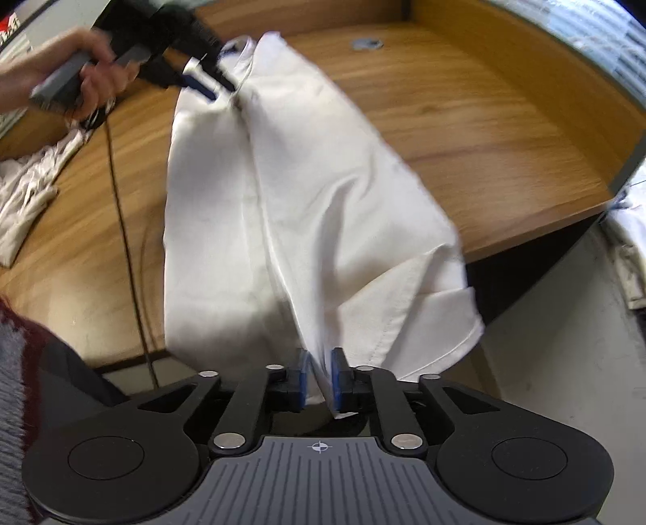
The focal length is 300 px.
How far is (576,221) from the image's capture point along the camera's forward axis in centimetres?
24.3

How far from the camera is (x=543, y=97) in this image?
28.8cm

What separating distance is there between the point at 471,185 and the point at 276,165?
0.19 metres

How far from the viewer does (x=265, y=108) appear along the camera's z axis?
314 mm

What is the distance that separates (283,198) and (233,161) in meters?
0.08

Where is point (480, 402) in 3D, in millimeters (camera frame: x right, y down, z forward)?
(42, 33, 69)

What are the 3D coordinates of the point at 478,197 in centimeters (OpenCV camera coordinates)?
(14.5, -7.7, 24.8)

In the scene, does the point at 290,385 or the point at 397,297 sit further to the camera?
the point at 397,297

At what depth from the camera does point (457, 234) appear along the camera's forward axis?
23.4cm

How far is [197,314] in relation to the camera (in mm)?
215

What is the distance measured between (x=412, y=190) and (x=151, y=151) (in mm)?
347

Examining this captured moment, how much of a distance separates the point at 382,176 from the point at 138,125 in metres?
0.43

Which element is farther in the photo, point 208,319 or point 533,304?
point 533,304

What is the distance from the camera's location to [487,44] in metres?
0.34

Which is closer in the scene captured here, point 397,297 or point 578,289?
point 397,297

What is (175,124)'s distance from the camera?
32.5 centimetres

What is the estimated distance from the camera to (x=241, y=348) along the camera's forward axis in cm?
21.1

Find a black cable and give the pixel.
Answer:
(116,194)
